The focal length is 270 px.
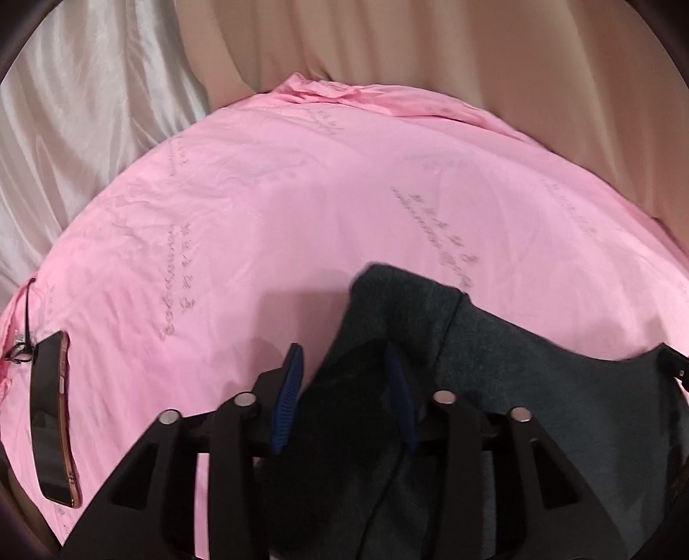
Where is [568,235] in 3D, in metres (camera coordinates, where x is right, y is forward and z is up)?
(0.233, 0.197, 0.047)

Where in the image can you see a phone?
(54,418)

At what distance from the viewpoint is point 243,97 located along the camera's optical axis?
1.211 feet

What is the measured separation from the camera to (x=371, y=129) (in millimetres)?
292

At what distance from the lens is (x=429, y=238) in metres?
0.193

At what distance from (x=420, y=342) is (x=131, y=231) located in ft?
0.921

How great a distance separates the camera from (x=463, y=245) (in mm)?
189

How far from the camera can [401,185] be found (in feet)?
0.752

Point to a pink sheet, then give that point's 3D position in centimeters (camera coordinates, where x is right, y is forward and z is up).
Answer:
[301, 215], at (-3.2, 21.1, 5.4)

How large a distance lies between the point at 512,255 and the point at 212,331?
229 millimetres

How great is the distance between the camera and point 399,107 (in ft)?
1.033

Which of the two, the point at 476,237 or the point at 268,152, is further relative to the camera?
the point at 268,152

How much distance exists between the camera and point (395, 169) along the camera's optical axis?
24.3 cm

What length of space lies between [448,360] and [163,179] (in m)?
0.342

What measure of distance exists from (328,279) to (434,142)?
0.745 ft

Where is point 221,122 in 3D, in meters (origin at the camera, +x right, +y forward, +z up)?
(-0.185, 0.331, 0.247)

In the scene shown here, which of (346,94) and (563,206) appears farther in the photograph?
(346,94)

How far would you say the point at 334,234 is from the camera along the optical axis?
19.9 cm

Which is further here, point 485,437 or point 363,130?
point 363,130
